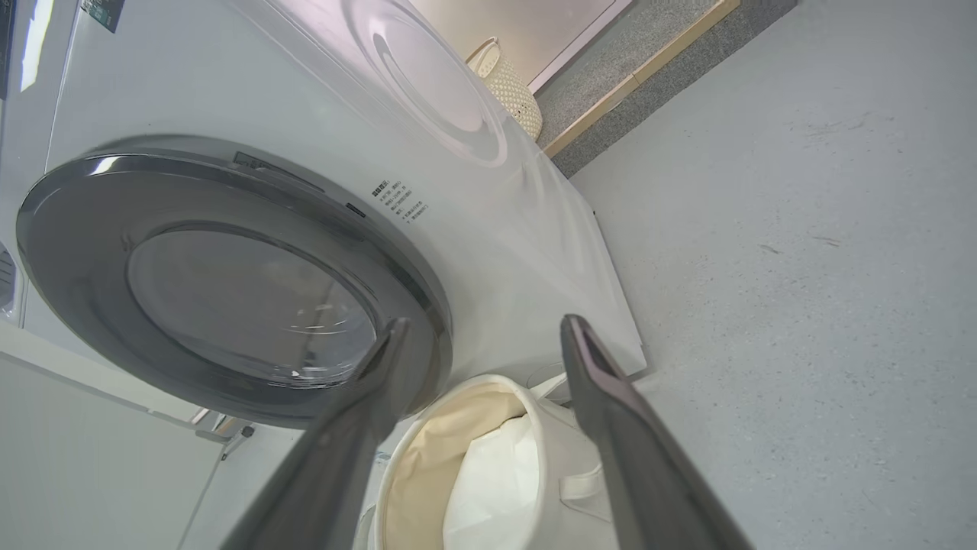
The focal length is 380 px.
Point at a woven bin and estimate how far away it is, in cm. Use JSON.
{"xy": [513, 85], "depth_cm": 97.4}
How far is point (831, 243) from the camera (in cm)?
50.7
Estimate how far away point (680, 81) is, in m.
0.905
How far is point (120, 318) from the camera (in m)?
0.469
